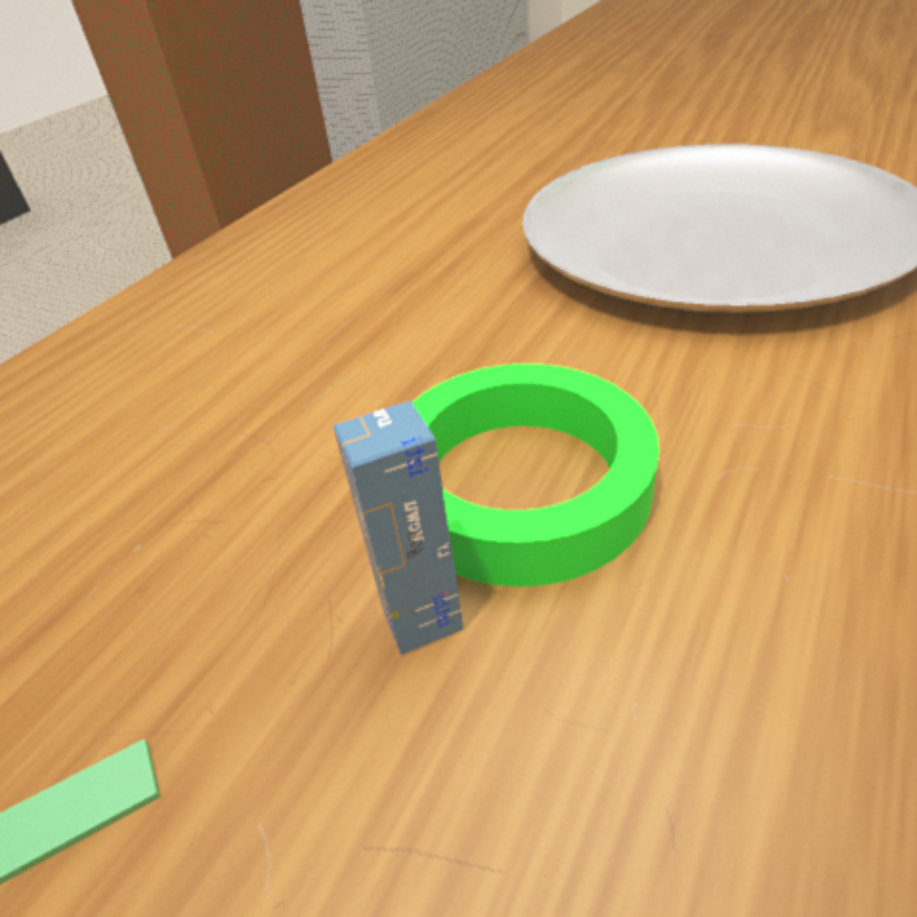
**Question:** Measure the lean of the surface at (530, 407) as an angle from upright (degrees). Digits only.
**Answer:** 0

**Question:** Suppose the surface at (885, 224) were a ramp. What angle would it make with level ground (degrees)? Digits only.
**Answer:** 21

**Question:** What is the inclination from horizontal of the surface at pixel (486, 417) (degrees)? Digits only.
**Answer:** 90

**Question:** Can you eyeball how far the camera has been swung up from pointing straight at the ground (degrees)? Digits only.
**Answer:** 49

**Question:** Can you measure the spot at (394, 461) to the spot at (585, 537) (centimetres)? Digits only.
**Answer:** 8.6

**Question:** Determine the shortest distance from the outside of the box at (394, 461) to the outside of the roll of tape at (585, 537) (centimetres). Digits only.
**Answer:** 0.8

